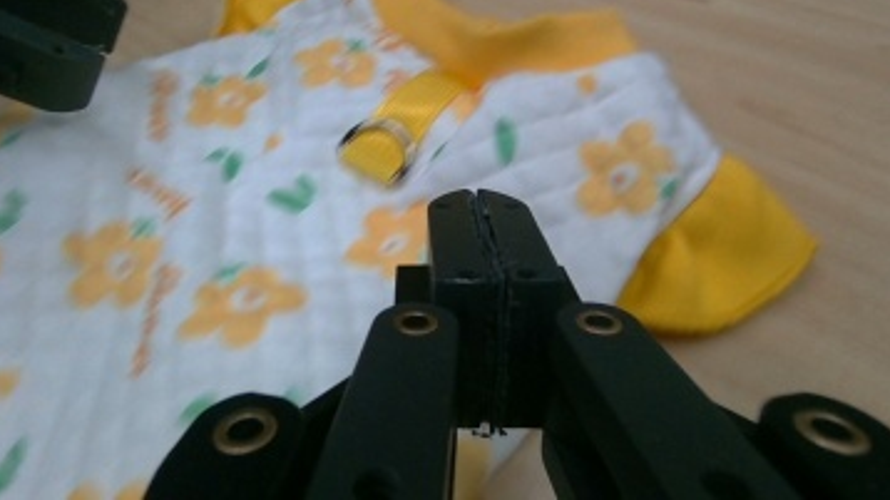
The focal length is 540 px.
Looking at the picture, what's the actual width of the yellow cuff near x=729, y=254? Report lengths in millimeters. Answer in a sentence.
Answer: To grasp the yellow cuff near x=729, y=254, the gripper must open about 31 mm.
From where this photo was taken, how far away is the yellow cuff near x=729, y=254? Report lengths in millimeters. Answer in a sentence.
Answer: The range from the camera to the yellow cuff near x=729, y=254 is 144 mm.
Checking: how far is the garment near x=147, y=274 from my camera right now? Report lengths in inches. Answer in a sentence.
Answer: The camera is separated from the garment near x=147, y=274 by 6.1 in.
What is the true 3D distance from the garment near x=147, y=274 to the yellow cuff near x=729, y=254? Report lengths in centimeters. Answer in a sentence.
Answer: Measured in 3D, the distance from the garment near x=147, y=274 to the yellow cuff near x=729, y=254 is 16.1 cm.
